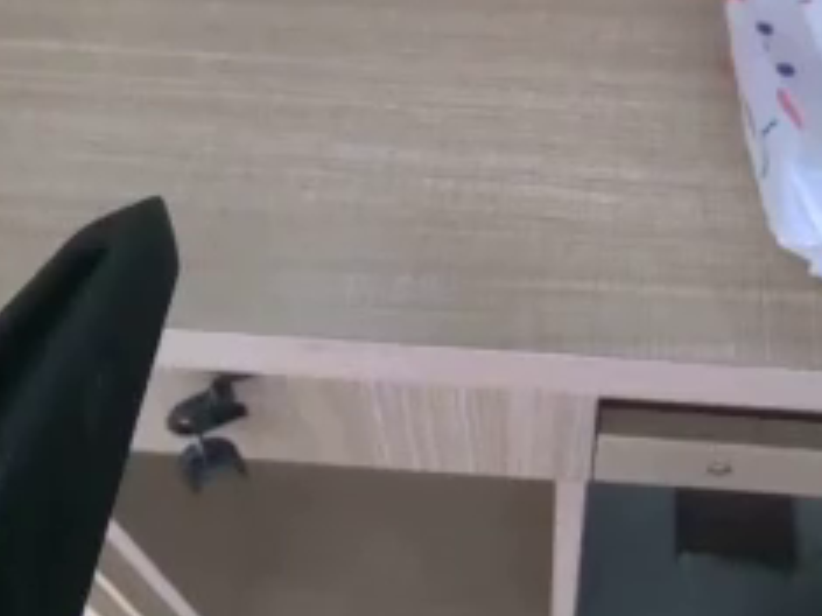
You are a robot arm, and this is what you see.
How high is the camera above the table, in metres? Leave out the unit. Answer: 0.340
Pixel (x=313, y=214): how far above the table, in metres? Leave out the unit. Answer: 0.000
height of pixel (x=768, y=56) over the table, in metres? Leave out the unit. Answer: 0.030
